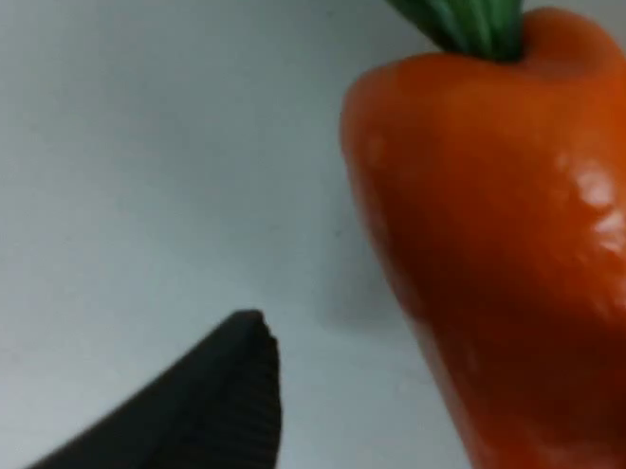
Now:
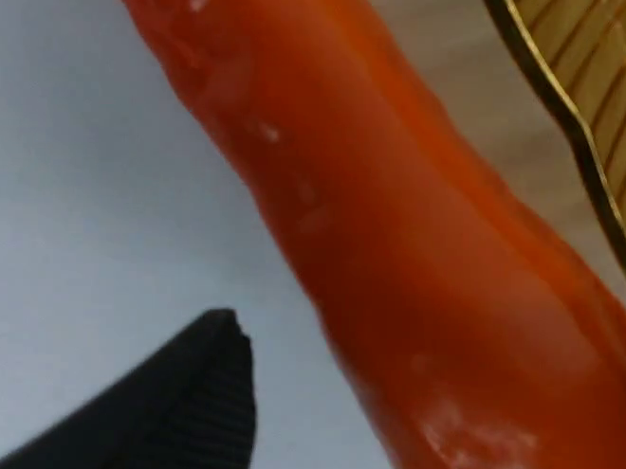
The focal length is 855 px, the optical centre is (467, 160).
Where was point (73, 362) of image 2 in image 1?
out of view
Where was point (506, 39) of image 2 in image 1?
out of view
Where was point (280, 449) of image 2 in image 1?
out of view
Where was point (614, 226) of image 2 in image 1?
out of view
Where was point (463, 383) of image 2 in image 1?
out of view
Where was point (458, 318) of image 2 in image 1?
out of view
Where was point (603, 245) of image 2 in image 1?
out of view
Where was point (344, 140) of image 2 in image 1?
out of view
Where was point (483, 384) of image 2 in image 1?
out of view
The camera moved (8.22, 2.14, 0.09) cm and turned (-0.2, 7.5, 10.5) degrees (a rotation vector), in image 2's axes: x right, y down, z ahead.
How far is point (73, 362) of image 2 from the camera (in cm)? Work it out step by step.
In image 1: out of view, so can't triangulate
Depth ≈ 14.4 cm
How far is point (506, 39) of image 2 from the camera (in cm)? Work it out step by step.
In image 1: out of view, so can't triangulate
Depth ≈ 14.7 cm
